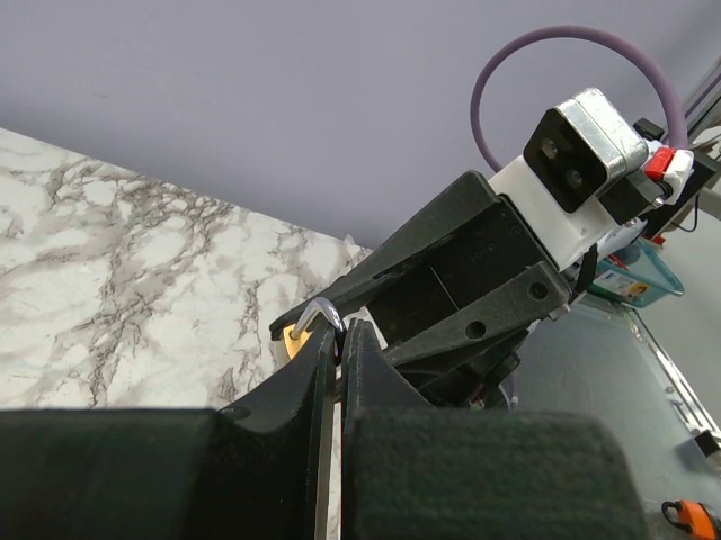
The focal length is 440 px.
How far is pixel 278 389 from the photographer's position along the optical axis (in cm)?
8.7

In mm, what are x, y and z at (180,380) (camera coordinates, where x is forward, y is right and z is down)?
(431, -180, 103)

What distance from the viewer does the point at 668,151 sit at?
19.1cm

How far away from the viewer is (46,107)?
625mm

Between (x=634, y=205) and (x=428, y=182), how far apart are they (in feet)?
1.768

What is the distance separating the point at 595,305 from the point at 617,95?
17.17 inches

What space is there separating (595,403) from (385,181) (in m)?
0.469

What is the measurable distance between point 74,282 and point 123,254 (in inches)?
2.65

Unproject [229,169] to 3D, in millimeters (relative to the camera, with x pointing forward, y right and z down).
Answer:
(688, -212, -167)

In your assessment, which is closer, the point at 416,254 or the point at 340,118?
the point at 416,254

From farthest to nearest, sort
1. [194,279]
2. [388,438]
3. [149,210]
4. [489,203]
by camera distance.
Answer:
[149,210] > [194,279] > [489,203] > [388,438]

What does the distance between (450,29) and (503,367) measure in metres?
0.431

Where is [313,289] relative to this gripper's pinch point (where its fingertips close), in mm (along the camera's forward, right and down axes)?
(456, -62, 0)

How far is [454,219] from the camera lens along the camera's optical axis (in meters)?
0.211

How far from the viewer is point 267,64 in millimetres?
595

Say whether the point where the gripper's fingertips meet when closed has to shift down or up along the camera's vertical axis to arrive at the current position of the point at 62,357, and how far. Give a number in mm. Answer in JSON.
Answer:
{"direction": "down", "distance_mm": 56}

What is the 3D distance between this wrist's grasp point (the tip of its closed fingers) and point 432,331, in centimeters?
6.2

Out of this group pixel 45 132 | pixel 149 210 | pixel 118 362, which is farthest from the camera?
pixel 45 132

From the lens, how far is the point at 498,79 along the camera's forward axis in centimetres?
61.0

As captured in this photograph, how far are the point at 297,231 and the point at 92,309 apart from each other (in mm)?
317

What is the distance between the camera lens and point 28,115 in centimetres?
62.7

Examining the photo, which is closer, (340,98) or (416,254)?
(416,254)

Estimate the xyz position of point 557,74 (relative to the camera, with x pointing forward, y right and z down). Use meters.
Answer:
(0.606, 0.267, -0.279)

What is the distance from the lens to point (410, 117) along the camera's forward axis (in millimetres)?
643

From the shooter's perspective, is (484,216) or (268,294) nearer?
(484,216)

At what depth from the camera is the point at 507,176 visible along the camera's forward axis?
22.2cm

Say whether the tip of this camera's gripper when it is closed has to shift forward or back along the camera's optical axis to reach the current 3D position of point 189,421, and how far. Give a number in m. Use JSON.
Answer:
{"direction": "back", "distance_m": 0.116}
